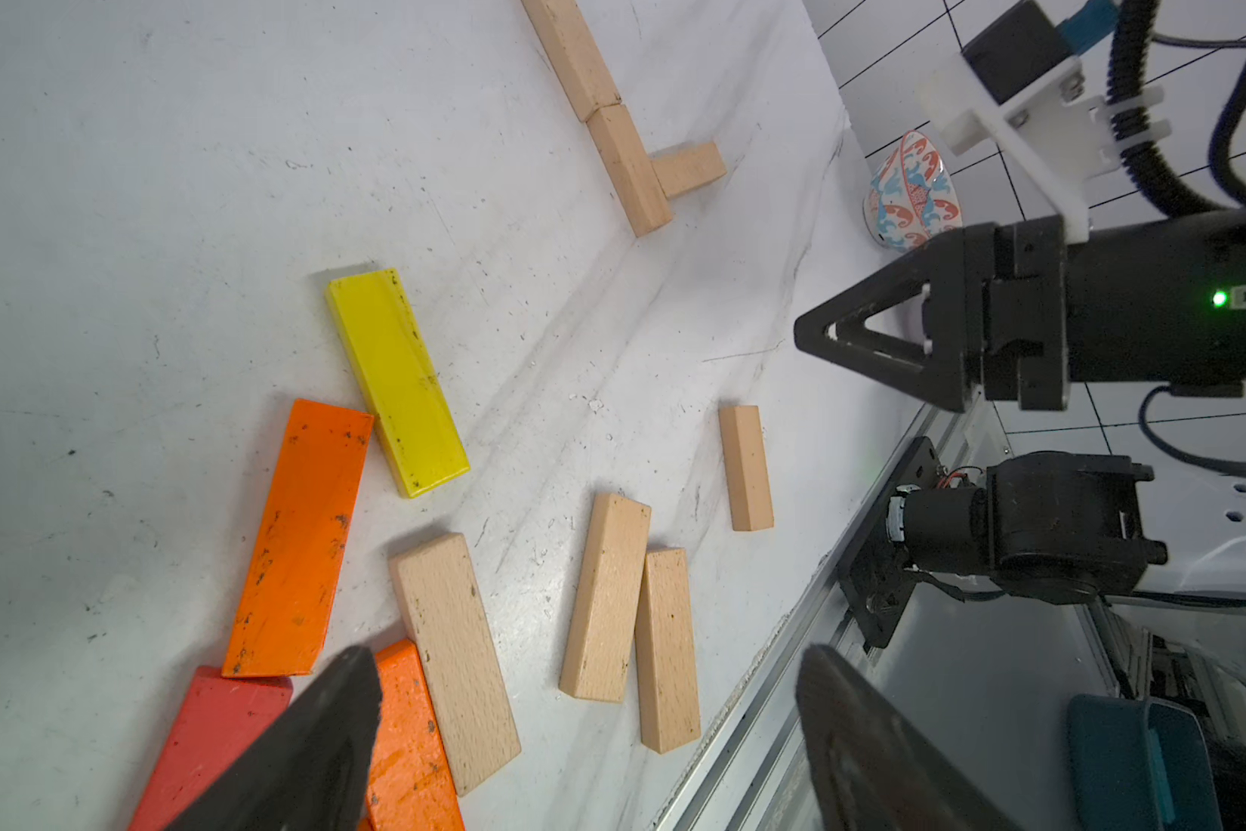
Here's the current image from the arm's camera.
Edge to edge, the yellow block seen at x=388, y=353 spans 3.0 centimeters.
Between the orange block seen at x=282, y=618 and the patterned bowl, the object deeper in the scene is the patterned bowl.
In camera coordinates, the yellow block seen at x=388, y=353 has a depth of 21.1 centimeters.
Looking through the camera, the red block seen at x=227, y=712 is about 16.2 centimeters away.
